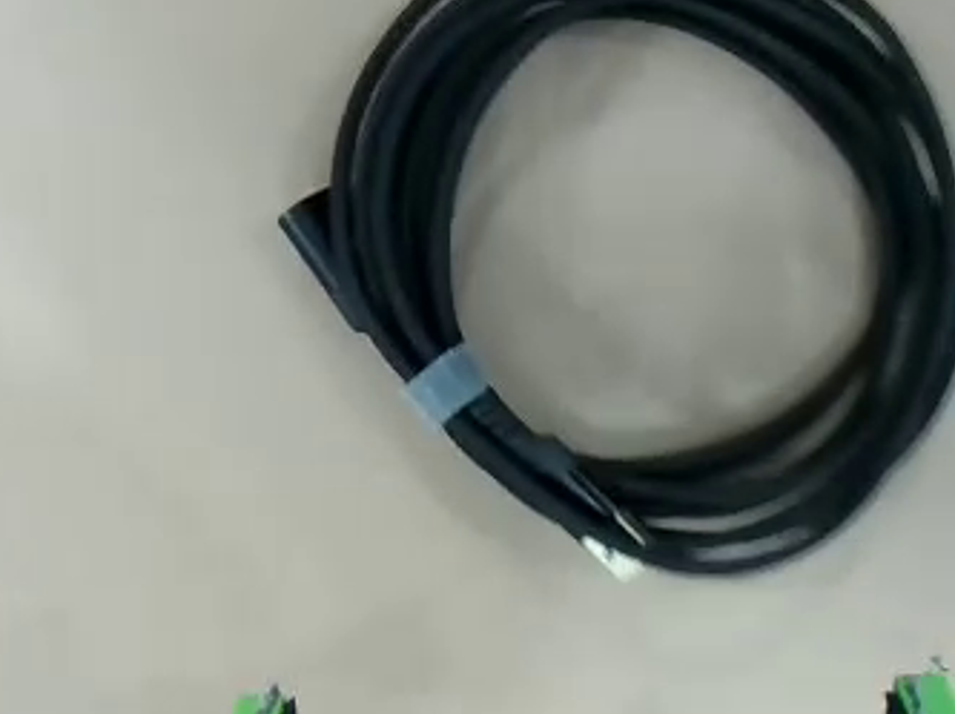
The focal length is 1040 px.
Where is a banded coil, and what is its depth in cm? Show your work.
Position in the image: (443, 394)
Opposite edges: (409, 8), (916, 443)
Size in pixels = sqrt((916 - 409)^2 + (443 - 8)^2) = 668 px
Real size ≈ 14.6 cm
Depth = focal length * real size / size in pixels = 1040 * 14.6 / 668 = 22.7 cm
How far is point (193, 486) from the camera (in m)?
0.233
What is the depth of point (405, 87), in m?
0.205
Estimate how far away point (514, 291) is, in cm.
22.8
